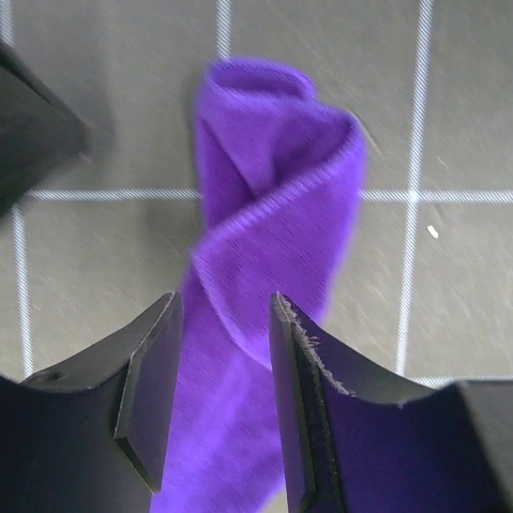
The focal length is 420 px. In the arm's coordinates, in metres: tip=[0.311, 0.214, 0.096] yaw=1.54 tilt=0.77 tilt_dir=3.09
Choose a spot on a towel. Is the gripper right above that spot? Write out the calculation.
Towel: pixel (281, 156)
Where the gripper would land: (224, 285)
Offset right in the image ≈ 0.026 m
Offset up in the image ≈ 0.059 m
Image right, in the arm's axes = (cos(yaw), sin(yaw)) = (cos(1.54), sin(1.54)) = (0.031, 1.000)
Image up, in the arm's axes = (-sin(yaw), cos(yaw)) = (-1.000, 0.031)
Move = offset right * image right + offset up * image up = 0.026 * (0.031, 1.000) + 0.059 * (-1.000, 0.031) = (-0.058, 0.028) m
Goal = tip + move = (0.311, 0.214) + (-0.058, 0.028) = (0.253, 0.242) m
Distance to move = sqrt((-0.058)^2 + 0.028^2) = 0.064 m
Lined up (within 0.02 m)? 0.064 >= 0.02, so no
